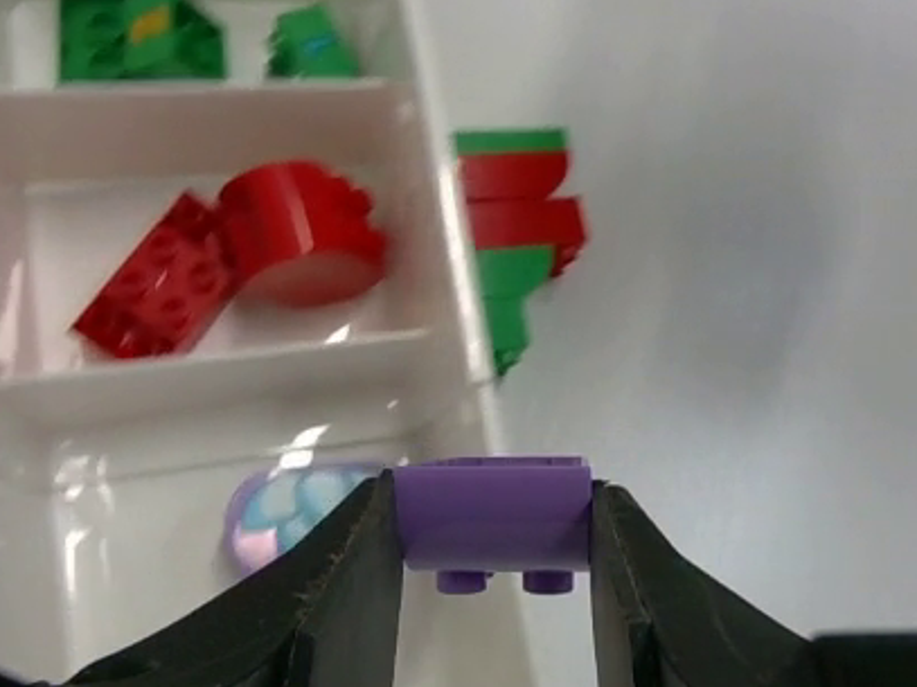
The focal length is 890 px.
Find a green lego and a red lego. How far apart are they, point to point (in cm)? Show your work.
Green lego: pixel (307, 46), depth ~ 31.9 cm
Red lego: pixel (508, 224), depth ~ 33.4 cm
Difference in the image plane ~ 9.5 cm
Depth difference = 33.4 - 31.9 = 1.5 cm
Total distance = sqrt(difference in the image plane**2 + depth difference**2) = sqrt(9.5**2 + 1.5**2) = 9.6 cm
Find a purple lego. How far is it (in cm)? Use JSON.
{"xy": [476, 516], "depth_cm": 14.4}
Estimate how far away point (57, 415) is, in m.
0.274
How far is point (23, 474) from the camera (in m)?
0.269
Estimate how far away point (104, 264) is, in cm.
31.4
